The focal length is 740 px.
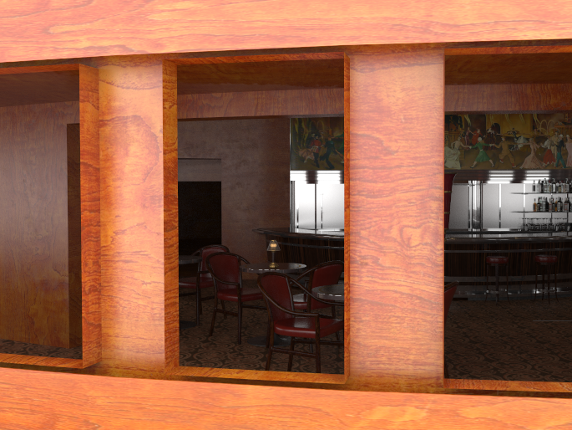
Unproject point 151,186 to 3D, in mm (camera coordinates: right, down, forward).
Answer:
(-646, -135, 3602)

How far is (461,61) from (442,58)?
1398mm

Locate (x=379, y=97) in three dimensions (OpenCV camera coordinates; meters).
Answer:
(0.42, -0.53, 3.30)

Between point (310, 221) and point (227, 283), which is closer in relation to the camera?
point (227, 283)

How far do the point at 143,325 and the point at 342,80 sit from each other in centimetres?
258

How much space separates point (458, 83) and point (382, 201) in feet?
8.32

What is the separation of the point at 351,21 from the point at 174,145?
103 centimetres

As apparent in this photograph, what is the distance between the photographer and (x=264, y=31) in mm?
3197

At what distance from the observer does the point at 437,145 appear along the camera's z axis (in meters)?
3.26

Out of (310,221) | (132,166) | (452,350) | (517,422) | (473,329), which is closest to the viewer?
(517,422)

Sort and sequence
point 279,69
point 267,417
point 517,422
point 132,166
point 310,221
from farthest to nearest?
1. point 310,221
2. point 279,69
3. point 132,166
4. point 267,417
5. point 517,422

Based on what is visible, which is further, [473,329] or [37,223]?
[473,329]

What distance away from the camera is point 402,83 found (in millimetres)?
3281

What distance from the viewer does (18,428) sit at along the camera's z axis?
11.9 feet

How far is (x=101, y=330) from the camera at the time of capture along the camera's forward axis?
371cm

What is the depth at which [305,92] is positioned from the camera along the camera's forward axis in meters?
5.91

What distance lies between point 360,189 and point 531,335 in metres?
4.64

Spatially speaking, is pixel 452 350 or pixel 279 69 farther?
pixel 452 350

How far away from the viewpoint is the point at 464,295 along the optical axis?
39.6 feet

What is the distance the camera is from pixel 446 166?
15.0 metres

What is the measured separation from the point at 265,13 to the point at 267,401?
1684 millimetres

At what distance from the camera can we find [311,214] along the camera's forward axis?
50.8 ft

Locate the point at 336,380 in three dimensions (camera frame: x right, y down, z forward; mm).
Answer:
(227, 733, 3289)
